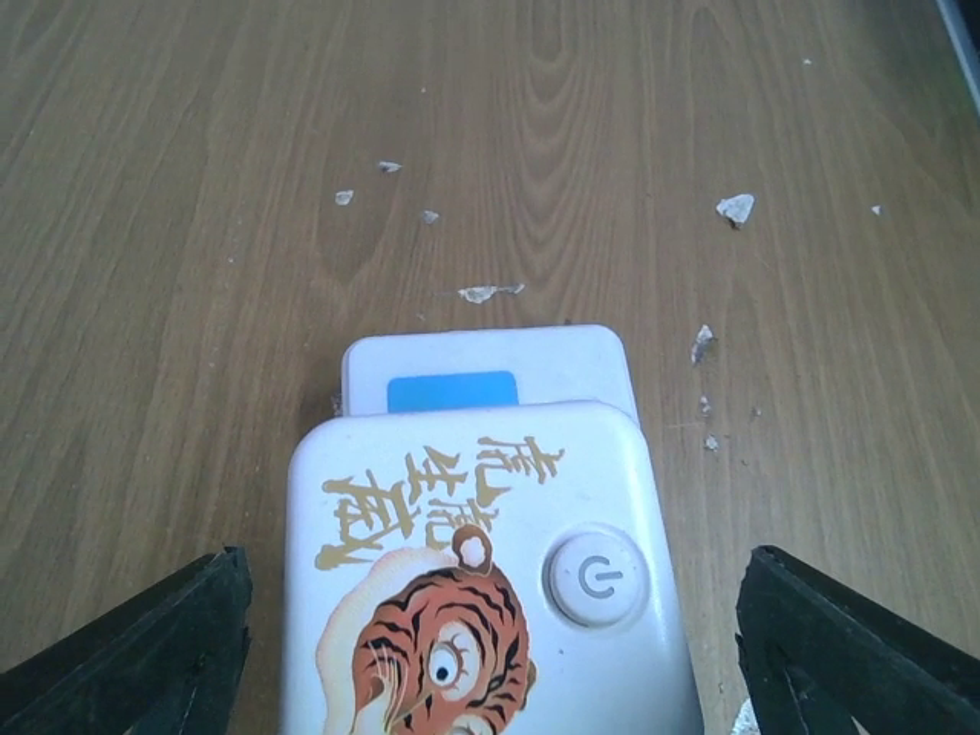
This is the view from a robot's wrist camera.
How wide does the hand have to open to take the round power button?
Around 13 mm across.
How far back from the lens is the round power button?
I'd estimate 82 mm.
